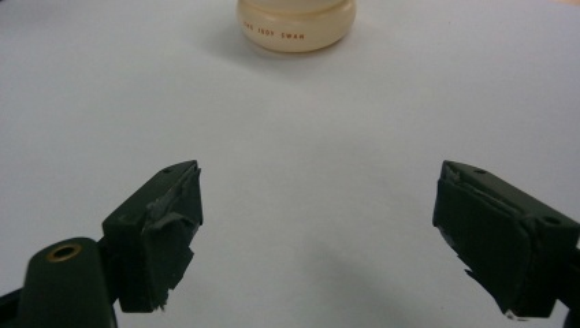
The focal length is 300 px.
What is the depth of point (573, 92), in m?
0.211
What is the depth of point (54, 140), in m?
0.202
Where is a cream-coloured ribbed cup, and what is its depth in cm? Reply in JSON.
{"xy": [290, 25], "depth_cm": 22.1}
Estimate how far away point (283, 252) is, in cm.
15.1
